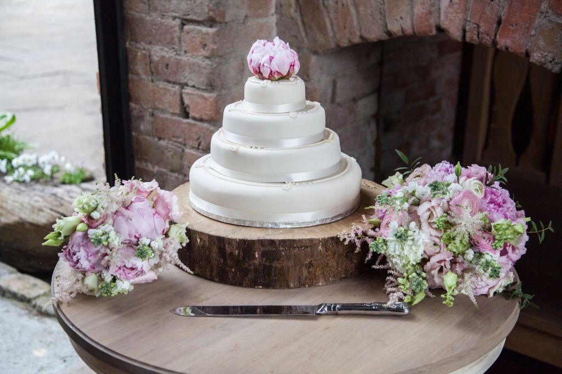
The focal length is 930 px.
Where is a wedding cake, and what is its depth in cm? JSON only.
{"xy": [275, 154], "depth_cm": 140.1}
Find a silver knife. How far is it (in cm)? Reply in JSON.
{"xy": [295, 309], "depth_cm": 134.2}
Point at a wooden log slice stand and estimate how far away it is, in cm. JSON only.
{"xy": [271, 250], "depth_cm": 138.3}
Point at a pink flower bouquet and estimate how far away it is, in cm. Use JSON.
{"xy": [444, 232], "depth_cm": 134.4}
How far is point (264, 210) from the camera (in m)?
1.407
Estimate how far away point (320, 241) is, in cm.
138.8
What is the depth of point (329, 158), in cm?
144.6
